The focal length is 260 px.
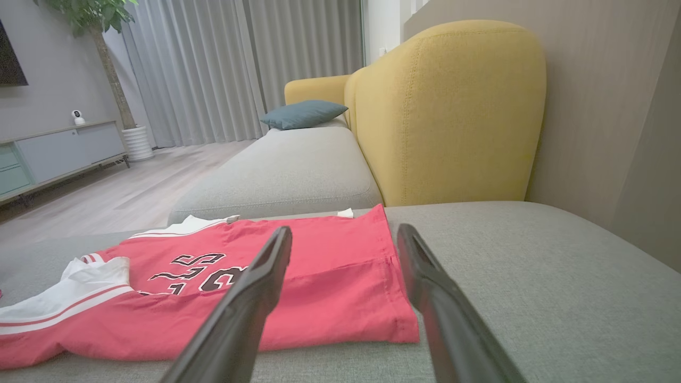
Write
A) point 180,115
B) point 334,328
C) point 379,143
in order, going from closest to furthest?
point 334,328, point 379,143, point 180,115

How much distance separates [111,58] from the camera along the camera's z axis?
285.3 cm

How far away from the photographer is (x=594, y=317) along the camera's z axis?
8.68 inches

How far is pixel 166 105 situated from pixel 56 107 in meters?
1.317

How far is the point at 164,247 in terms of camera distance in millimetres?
369

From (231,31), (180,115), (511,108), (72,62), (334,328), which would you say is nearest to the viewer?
(334,328)

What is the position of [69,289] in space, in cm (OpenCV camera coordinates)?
(-29.0, 8.2, 26.6)

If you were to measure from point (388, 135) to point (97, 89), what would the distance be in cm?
365.8

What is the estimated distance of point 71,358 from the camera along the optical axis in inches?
8.62

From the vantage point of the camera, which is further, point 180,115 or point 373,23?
point 180,115

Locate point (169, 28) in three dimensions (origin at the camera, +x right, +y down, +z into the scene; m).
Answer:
(-2.095, -2.255, 3.109)

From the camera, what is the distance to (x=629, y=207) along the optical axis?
1.321 feet

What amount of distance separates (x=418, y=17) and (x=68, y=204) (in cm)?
259.4

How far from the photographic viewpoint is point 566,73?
473mm

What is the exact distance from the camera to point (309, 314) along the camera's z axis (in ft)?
0.751

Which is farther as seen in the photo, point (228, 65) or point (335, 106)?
point (228, 65)

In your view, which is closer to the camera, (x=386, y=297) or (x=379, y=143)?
(x=386, y=297)

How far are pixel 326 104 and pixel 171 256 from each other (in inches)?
64.66

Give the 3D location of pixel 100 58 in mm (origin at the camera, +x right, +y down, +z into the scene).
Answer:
(-2593, -1661, 2687)

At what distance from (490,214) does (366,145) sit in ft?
2.240

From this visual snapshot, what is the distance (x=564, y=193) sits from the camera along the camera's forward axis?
1.665 ft

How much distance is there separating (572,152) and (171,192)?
2.098m

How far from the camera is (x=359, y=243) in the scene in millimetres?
338
